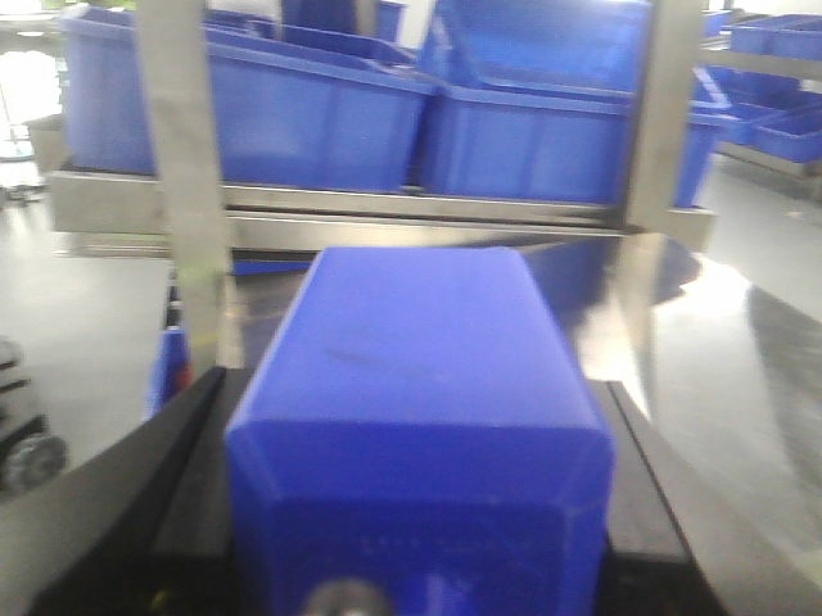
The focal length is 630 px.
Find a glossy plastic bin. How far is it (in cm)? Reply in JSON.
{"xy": [418, 439], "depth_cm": 6.9}
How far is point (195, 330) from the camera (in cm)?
74.4
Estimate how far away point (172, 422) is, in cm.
9.5
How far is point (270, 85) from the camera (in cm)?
79.6
